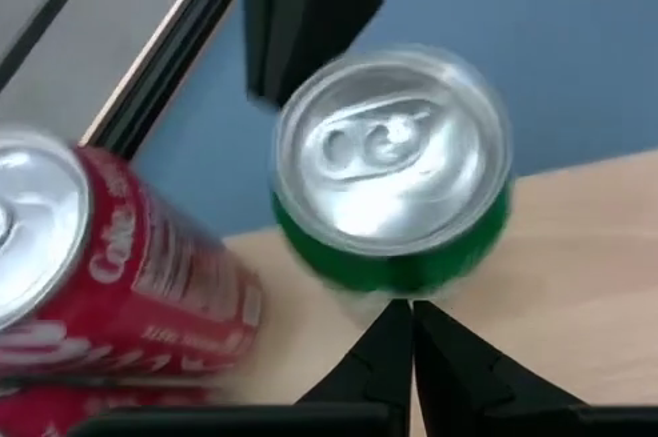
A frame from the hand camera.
1. Jaw opening for the green can in inches? Answer in a sentence.
The physical width of the green can comes out to 2.0 inches.
2. Measure how far the green can at (393, 168) and the shelf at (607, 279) are from each other. (in inches) Answer in a sentence.
The distance separating the green can and the shelf is roughly 6.3 inches.
3. Need the closer of the shelf and the green can to the camera. Answer in a sentence.
In the depth comparison of the shelf and the green can, the closer one is the green can.
